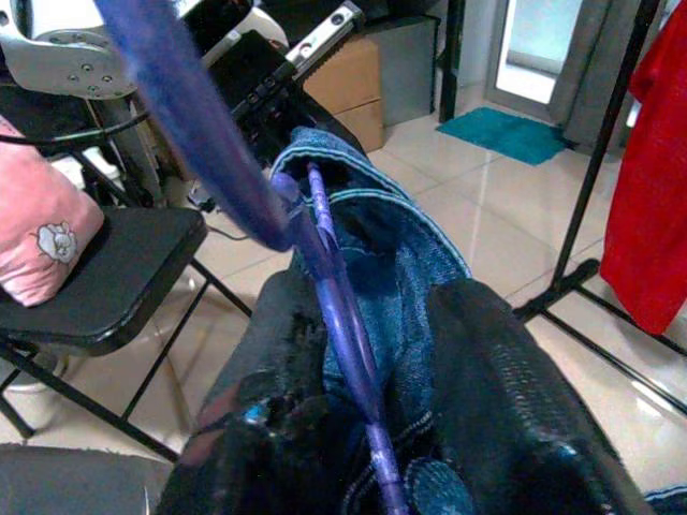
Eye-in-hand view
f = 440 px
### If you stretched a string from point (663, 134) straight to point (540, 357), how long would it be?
34.7 inches.

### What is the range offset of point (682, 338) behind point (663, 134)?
7.5 inches.

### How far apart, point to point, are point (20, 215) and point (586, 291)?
46.7 inches.

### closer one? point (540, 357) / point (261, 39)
Point (540, 357).

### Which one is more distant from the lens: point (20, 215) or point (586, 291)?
Point (586, 291).

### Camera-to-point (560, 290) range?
40.1 inches.

